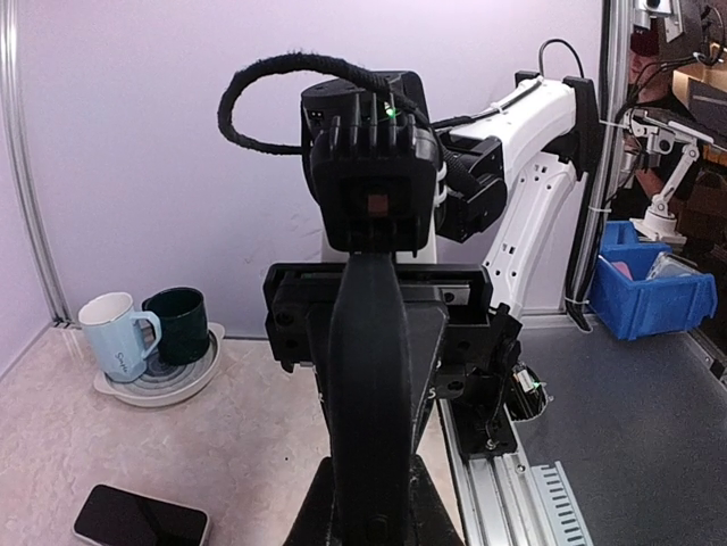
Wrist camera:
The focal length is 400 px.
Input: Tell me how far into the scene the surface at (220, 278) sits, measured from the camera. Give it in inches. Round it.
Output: Roughly 26 in.
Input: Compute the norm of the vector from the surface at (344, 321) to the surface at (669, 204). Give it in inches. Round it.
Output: Roughly 54 in.
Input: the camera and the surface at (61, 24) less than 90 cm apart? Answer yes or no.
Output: Yes.
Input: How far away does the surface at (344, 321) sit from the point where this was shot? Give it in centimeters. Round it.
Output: Roughly 6 cm.
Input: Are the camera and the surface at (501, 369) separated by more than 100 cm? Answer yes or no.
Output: No.
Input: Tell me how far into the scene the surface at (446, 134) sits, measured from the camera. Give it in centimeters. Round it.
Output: Roughly 29 cm.
